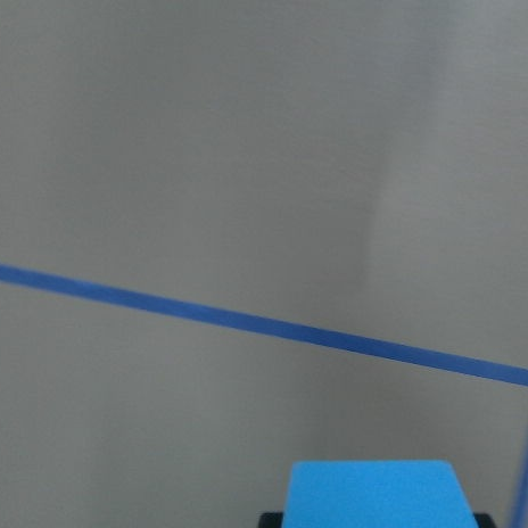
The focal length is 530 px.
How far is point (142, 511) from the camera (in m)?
0.319
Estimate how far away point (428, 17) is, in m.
0.265
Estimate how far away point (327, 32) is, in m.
0.267
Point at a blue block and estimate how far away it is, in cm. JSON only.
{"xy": [398, 493], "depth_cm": 14.5}
